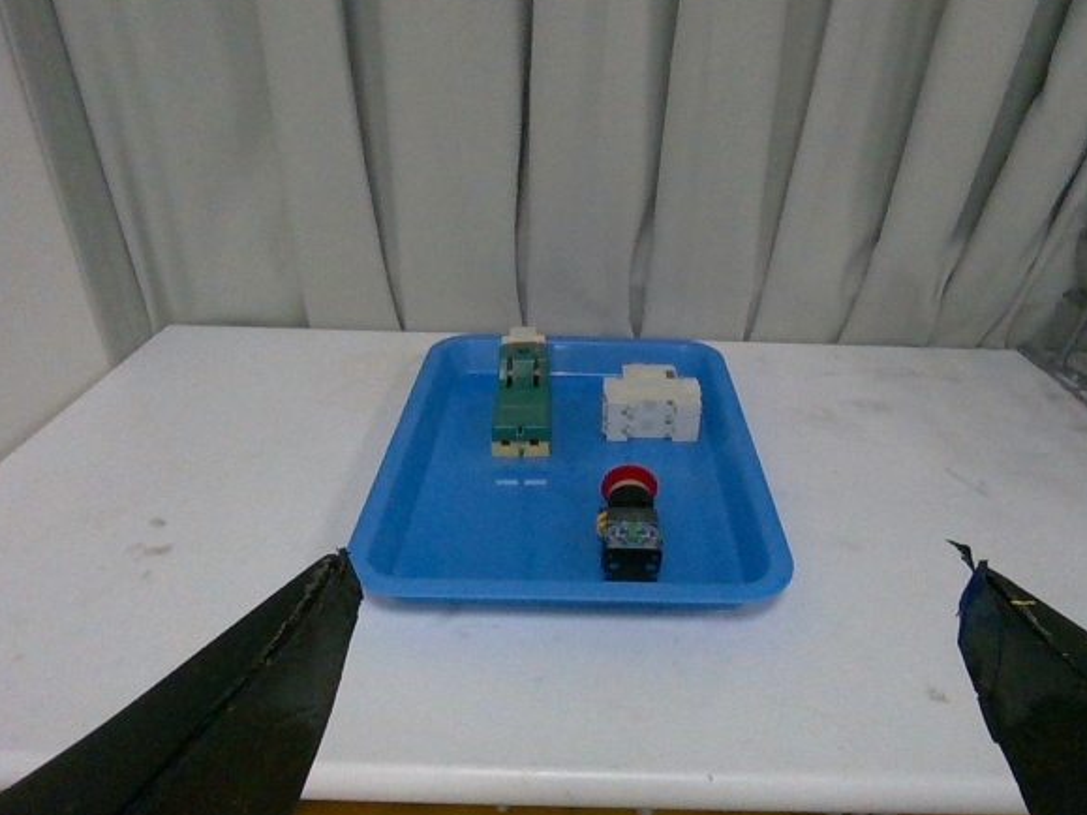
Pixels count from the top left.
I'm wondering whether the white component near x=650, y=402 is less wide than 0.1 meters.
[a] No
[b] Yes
b
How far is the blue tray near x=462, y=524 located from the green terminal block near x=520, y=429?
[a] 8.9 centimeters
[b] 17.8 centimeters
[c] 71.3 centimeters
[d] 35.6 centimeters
a
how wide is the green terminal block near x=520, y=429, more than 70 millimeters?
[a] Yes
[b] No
b
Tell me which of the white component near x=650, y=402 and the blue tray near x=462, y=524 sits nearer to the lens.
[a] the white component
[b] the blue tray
b
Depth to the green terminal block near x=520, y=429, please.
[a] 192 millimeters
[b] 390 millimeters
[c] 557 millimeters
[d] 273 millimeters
c
